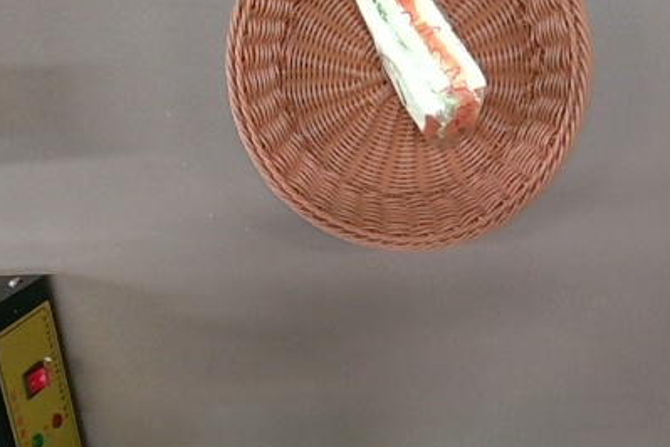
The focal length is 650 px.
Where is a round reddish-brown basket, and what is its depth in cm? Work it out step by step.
Pixel: (291, 135)
Edge pixels: (227, 60), (590, 60)
Apparent span = 590 − 227 = 363 px
True span ≈ 28.7 cm
Depth = focal length × true span ÷ apparent span = 650 × 28.7 ÷ 363 = 51.4 cm
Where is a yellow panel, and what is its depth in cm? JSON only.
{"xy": [39, 405], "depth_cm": 60.8}
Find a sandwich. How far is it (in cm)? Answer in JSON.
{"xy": [420, 51], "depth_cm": 46.6}
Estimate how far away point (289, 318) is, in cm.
64.8
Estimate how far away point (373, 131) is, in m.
0.578
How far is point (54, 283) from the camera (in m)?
0.641
